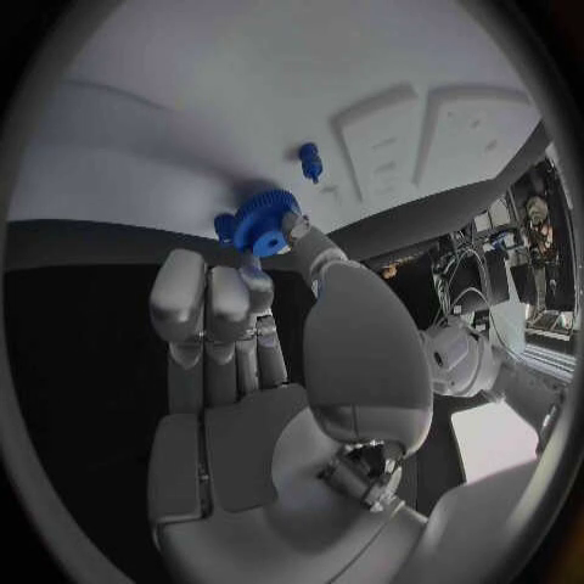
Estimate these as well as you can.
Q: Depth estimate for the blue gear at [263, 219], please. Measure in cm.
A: That's 12.0 centimeters.
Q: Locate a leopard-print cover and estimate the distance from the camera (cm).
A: The camera can't see the leopard-print cover from here.
